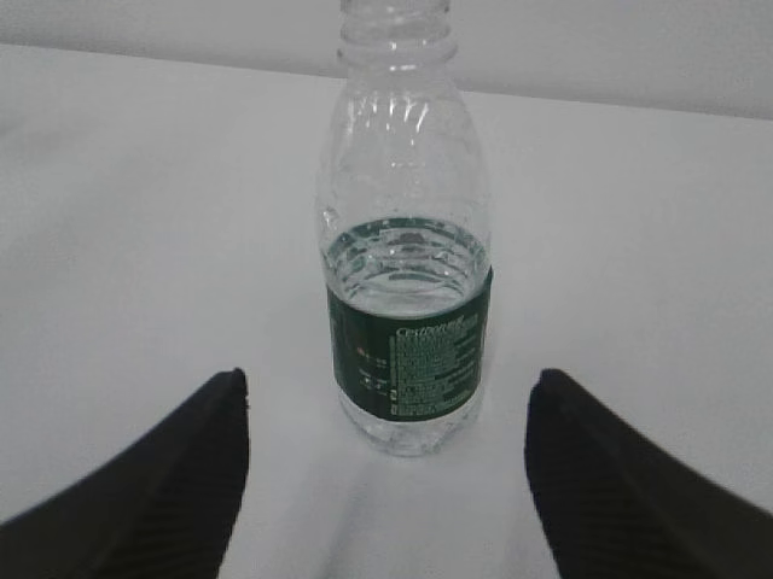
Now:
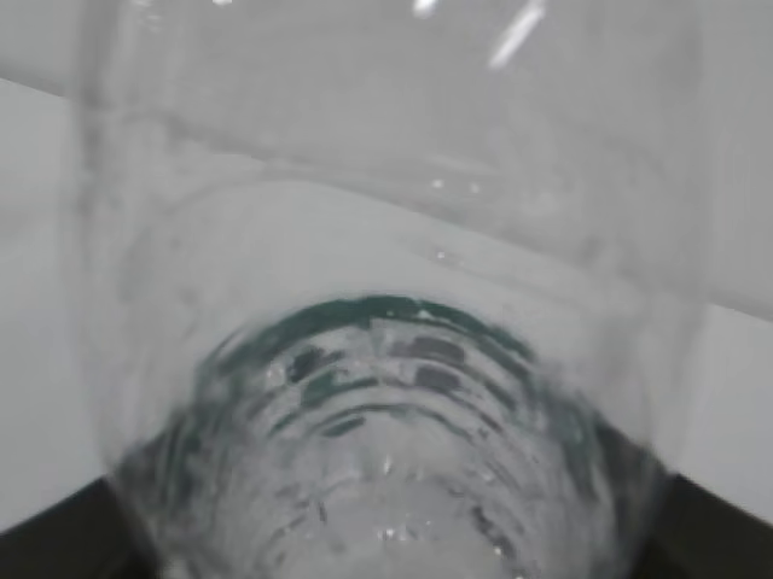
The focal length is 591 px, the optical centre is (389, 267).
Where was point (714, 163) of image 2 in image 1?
out of view
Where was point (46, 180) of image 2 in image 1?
[55, 108]
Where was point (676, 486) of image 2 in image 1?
on the gripper
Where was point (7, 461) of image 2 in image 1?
[90, 291]
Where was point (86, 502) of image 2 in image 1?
on the gripper
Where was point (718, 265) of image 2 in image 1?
[675, 75]
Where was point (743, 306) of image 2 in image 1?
[704, 110]
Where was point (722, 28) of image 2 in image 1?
out of view
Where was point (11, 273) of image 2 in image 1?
[47, 174]
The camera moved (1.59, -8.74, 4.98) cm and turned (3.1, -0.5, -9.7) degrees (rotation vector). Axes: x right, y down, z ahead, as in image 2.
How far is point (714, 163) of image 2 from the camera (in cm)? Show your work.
Match in image 1: out of view, so can't triangulate
Depth ≈ 40.8 cm
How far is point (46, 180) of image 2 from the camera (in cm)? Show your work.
Match in image 1: (55, 108)
Lens distortion: small
Without the rotation = (55, 108) rotated by (-3.1, 0.5, 9.7) degrees = (95, 90)
Disparity in y = 90 - 180 = -90 px
Pixels from centre = 90 - 267 = -177 px
Depth = (focal length * move down - pixels from centre * move ahead) / disparity = (591 * (-8.74) - (-177) * 4.98) / (-90) = (-5165.34 - (-881.46)) / (-90) = -4283.88 / (-90) = 47.6 cm
